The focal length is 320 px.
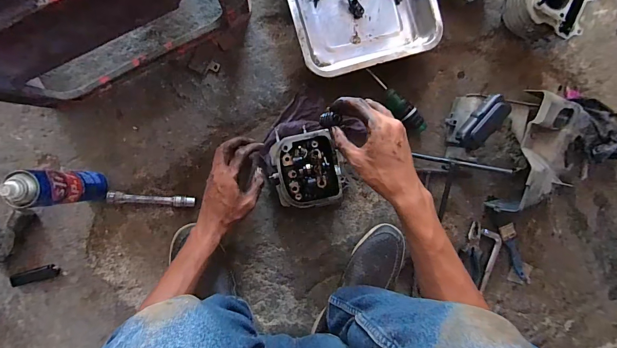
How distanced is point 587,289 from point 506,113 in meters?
0.505

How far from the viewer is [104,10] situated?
0.408 meters

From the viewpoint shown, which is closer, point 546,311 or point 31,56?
point 31,56

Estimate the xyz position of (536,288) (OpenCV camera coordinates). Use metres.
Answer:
(0.523, 0.262, 0.733)

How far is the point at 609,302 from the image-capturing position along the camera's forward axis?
763 millimetres

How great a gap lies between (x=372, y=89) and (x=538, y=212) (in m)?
0.469

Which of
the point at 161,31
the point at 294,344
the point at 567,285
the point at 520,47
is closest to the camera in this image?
the point at 294,344

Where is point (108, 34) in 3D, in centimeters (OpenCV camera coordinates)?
(-27.8, -19.4, 44.6)

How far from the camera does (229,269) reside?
1.975 feet

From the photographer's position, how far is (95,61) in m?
0.580

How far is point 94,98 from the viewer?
579 mm

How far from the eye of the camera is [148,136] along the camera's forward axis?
59.7cm

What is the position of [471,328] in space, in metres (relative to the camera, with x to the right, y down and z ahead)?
(0.116, 0.110, 0.228)

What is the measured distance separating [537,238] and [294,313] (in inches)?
22.34

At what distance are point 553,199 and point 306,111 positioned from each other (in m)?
0.582

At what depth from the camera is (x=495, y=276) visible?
0.714 meters

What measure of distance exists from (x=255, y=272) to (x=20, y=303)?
42.8 cm

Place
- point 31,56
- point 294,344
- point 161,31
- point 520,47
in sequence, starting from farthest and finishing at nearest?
point 520,47 → point 161,31 → point 294,344 → point 31,56

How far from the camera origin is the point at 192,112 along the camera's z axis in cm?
60.2

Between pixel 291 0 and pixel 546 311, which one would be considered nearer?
pixel 291 0

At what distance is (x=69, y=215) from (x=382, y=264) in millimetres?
588

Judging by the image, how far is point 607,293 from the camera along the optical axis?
0.758 meters

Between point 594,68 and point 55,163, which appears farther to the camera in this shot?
point 594,68
